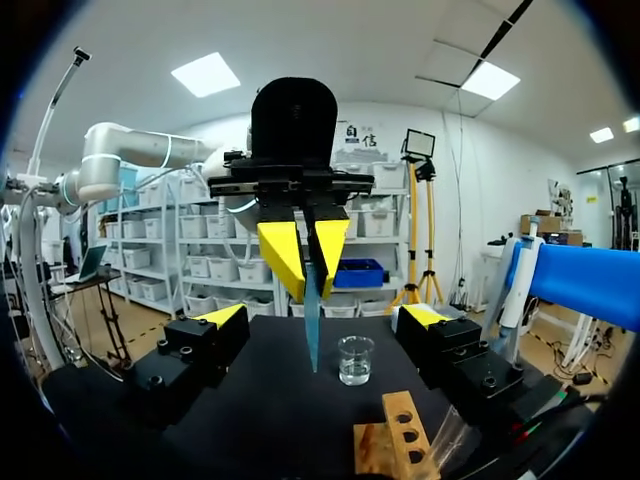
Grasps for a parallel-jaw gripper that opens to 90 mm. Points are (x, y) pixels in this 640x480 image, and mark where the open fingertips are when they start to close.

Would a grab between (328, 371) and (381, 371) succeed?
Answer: No

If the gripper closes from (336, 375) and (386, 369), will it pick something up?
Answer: No

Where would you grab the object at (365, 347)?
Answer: [[333, 358], [378, 358]]

